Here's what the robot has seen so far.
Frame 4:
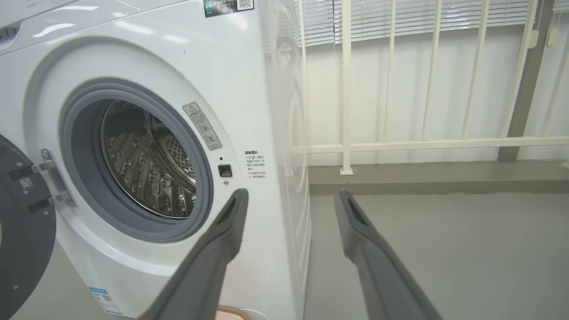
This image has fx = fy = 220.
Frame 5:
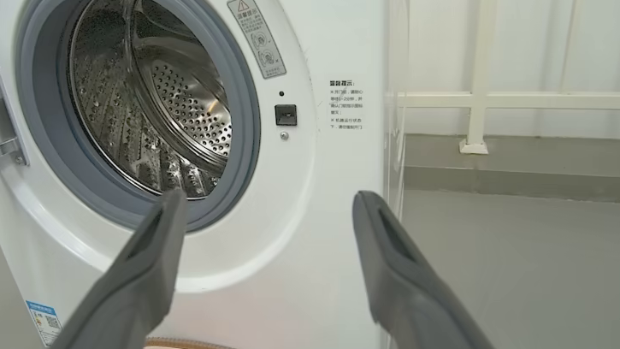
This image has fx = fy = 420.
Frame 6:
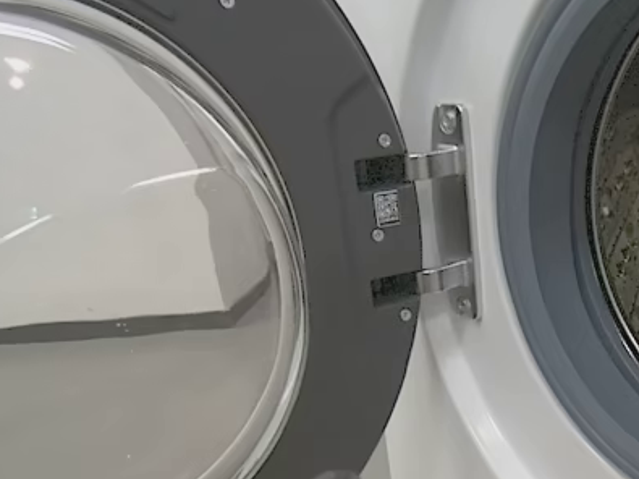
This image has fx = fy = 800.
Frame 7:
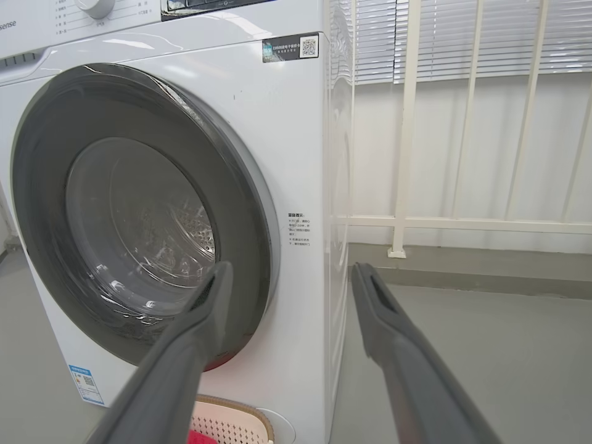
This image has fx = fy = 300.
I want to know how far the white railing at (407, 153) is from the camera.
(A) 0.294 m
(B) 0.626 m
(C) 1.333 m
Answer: C
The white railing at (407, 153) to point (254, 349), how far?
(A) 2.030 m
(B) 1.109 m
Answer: B
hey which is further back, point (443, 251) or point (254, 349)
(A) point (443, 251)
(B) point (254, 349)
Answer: A
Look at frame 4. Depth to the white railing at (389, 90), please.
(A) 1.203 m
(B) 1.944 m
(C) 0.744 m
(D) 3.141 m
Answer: A
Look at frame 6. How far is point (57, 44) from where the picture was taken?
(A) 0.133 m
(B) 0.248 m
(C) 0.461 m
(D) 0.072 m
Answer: C
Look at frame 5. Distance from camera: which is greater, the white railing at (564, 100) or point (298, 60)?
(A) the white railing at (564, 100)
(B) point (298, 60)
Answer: A
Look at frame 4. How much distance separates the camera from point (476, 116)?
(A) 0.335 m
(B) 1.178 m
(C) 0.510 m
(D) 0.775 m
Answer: B
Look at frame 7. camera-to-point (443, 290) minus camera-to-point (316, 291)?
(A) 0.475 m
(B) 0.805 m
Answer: B
